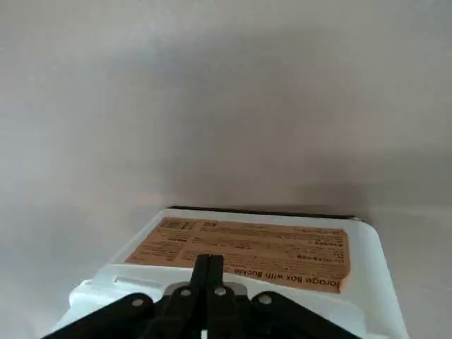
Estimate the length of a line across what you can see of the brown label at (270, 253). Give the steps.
Actual size ≈ 15.2 cm
Opposite edges: (145, 239), (349, 262)
Size in the image = sqrt((349 - 145)^2 + (262 - 239)^2) = 205 px
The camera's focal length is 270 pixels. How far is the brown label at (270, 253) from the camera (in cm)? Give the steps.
Distance = focal length * actual size / size in the image = 270 * 15.2 / 205 = 20.0 cm
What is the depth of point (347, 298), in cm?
14.7
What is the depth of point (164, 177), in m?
0.260
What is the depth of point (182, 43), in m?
0.194
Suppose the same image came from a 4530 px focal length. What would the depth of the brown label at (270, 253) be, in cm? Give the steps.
Distance = focal length * actual size / size in the image = 4530 * 15.2 / 205 = 335.9 cm
